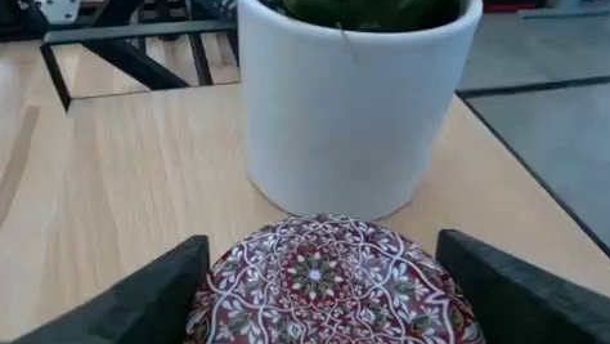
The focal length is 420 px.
Q: For this image, is the camera closer to the white plant pot @ <355, 95> or not, when compared with the round red patterned tin @ <335, 315>?
A: No
Q: what depth is pixel <290, 49> at
A: About 11.8 centimetres
Q: Tell me how far into the scene pixel <385, 281> sits, measured from the camera.
A: About 8.2 centimetres
Q: How far does the camera sit from pixel <291, 85>?
A: About 12.4 centimetres
